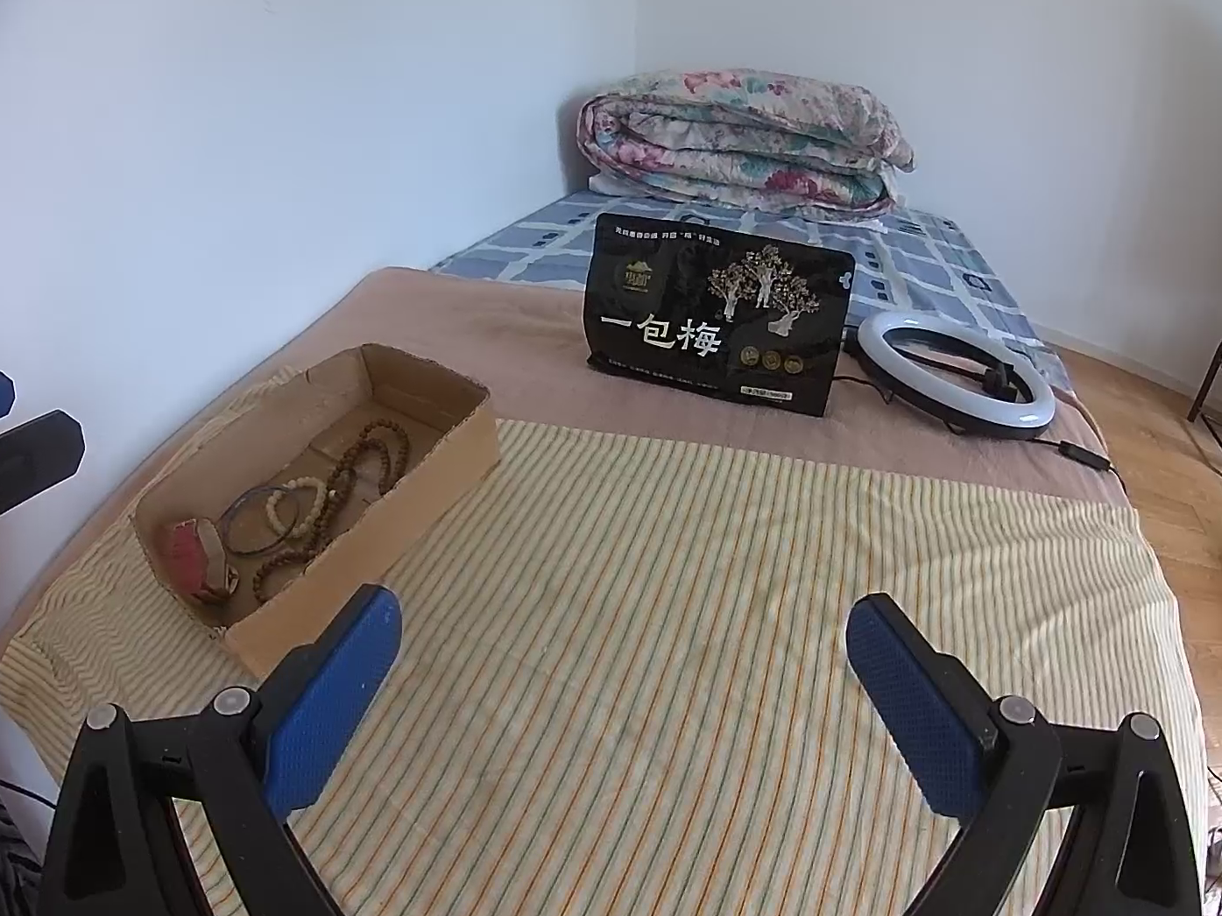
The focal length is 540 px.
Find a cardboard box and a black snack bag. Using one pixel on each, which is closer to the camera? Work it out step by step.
Cardboard box: at (305, 422), depth ≈ 40.9 cm
Black snack bag: at (728, 315), depth ≈ 46.3 cm
Depths: 40.9 < 46.3
Closer: cardboard box
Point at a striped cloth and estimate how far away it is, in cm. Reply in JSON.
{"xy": [621, 743], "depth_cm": 24.4}
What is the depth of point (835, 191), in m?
1.02
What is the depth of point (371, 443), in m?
0.41
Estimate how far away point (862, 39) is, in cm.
111.2
